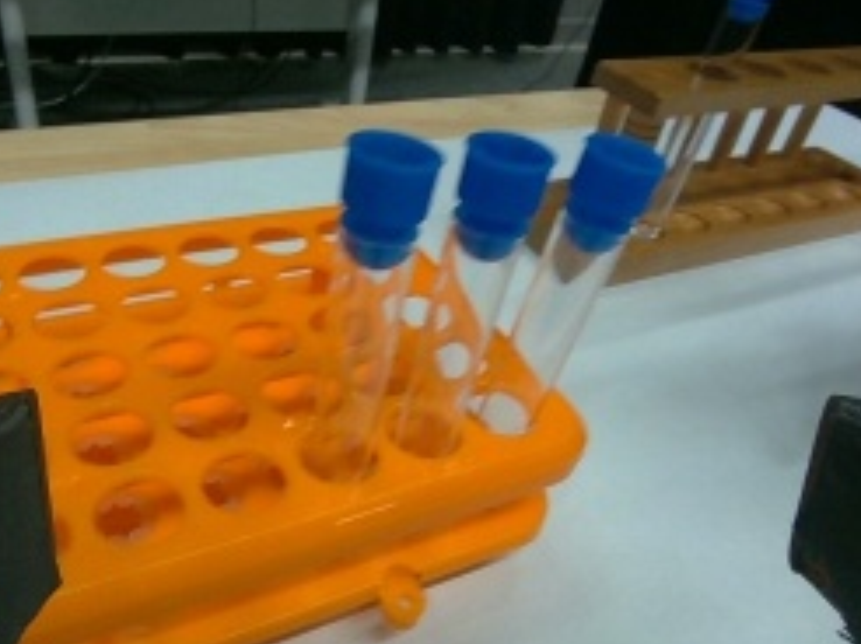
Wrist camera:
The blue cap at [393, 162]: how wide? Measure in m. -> 0.014 meters.
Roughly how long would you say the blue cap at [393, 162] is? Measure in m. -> 0.023 meters.
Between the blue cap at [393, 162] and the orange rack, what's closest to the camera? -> The blue cap.
